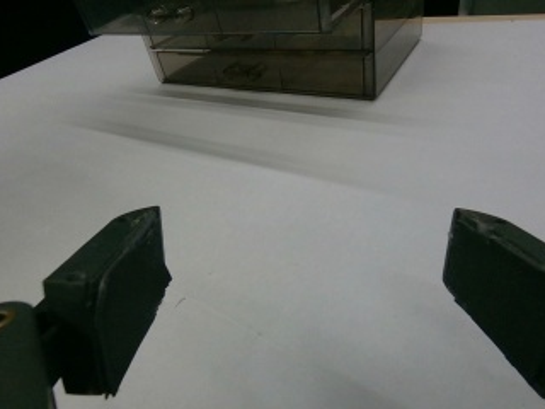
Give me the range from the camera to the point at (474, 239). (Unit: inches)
3.3 inches.

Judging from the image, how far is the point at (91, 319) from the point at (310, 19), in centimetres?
20.9 centimetres.

